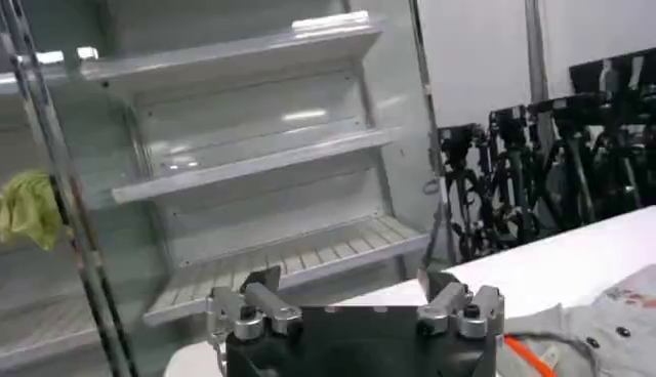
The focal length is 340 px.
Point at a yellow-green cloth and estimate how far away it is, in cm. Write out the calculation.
Pixel: (29, 207)
Opposite edges: (31, 171), (31, 238)
Apparent size = 238 - 171 = 67 px
Physical size ≈ 17.2 cm
Depth = focal length * physical size / apparent size = 340 * 17.2 / 67 = 87.3 cm
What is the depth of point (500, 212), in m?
1.32
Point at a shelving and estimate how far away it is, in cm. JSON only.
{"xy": [236, 164], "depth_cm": 97.6}
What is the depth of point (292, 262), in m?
1.14
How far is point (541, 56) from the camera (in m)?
1.82
